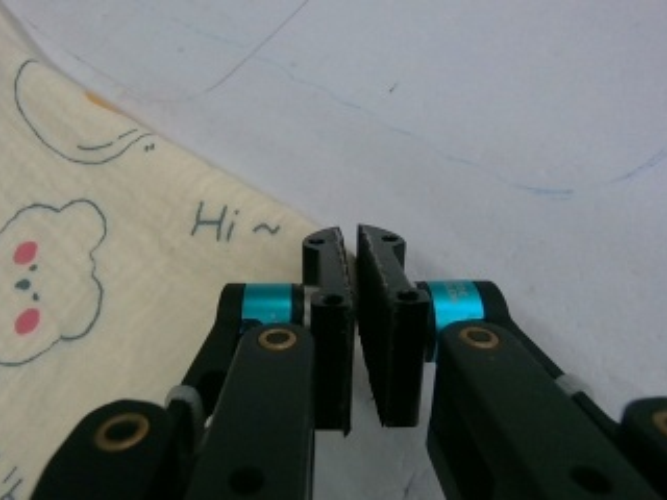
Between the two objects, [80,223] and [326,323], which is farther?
[80,223]

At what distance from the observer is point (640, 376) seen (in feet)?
0.34

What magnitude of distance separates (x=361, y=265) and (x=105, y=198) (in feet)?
0.33

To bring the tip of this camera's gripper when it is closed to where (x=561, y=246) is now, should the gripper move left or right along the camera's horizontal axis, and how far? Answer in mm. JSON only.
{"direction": "right", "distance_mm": 57}

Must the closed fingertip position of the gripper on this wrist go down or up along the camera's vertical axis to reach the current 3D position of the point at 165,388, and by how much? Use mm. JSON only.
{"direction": "down", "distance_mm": 30}

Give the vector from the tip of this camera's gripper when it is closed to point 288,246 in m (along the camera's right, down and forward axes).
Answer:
(-0.014, -0.007, 0.018)

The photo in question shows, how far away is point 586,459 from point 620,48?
13.6 cm

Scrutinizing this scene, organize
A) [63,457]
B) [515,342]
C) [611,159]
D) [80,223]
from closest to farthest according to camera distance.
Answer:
[63,457]
[515,342]
[611,159]
[80,223]

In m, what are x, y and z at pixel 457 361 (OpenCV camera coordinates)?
(0.017, 0.016, 0.065)

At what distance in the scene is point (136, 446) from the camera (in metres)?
0.05

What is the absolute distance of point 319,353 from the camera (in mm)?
77

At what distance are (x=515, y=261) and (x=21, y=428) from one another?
142 mm

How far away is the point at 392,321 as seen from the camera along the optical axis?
7.6cm

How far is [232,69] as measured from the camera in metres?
0.16

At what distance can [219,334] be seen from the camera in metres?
0.08

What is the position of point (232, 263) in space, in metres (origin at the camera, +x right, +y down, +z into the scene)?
(-0.030, 0.004, 0.131)

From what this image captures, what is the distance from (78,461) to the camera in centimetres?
4.8

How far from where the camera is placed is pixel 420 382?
80 millimetres

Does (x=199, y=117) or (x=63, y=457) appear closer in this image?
(x=63, y=457)

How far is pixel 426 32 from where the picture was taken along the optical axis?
6.13 inches

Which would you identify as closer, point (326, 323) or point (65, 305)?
point (326, 323)

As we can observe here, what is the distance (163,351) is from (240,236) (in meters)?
0.04

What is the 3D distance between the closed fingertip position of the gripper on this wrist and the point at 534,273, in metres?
0.05

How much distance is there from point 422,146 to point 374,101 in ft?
0.08

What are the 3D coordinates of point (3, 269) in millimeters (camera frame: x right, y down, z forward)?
(-111, 7, 144)

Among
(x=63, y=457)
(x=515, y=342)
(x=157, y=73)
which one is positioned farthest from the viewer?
(x=157, y=73)

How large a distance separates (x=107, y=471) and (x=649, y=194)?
5.23 inches
